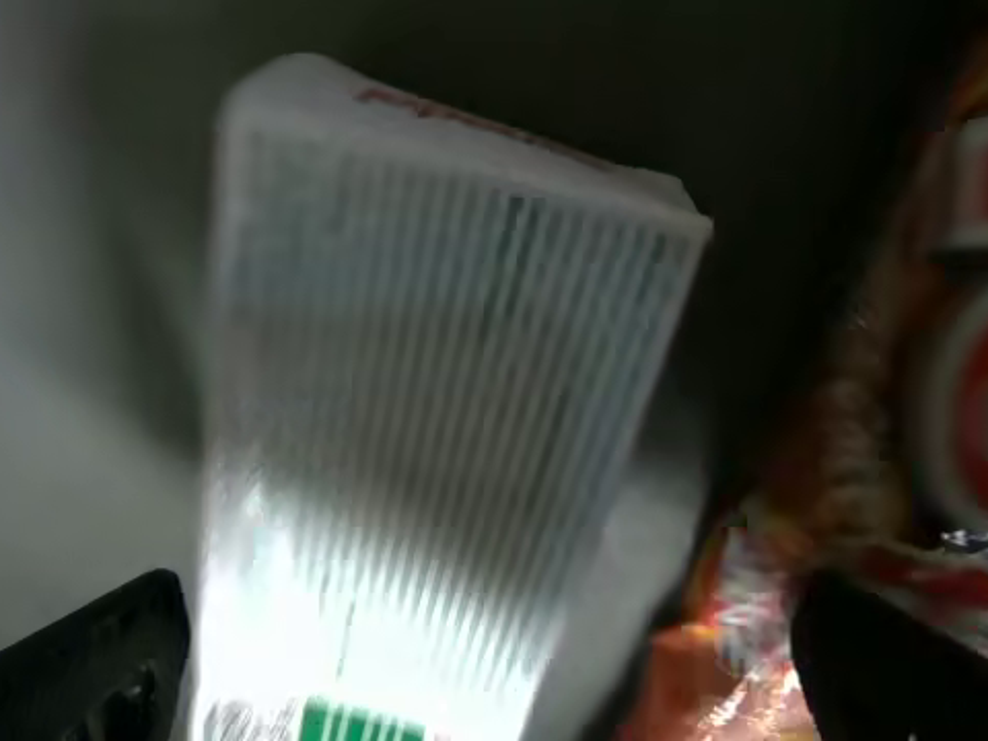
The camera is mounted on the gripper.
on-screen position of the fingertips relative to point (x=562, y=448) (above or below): below
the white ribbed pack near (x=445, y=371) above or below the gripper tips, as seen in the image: above
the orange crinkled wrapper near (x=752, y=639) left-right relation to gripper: right
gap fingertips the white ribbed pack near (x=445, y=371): 0.038 m
